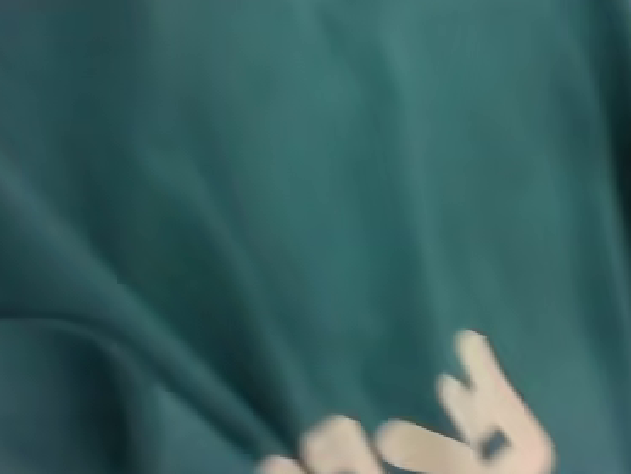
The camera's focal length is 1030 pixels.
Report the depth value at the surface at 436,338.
30.0 centimeters
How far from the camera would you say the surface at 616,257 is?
36.1 centimeters
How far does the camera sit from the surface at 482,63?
36.1 centimeters
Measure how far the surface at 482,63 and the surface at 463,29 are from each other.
1.4 centimeters
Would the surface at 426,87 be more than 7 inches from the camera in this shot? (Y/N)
Y
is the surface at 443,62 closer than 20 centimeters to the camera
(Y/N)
N
